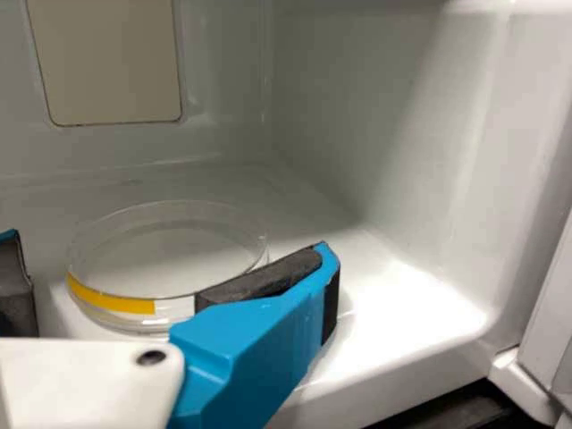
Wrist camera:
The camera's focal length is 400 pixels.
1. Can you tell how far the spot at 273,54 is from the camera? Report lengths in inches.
14.7 inches
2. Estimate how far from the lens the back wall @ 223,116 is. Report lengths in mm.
383 millimeters
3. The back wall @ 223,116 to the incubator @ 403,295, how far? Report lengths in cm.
24.8 centimeters
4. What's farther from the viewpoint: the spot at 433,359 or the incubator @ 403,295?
The incubator @ 403,295
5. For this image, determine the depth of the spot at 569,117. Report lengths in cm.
14.2 centimeters
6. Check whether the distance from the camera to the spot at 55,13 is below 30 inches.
Yes
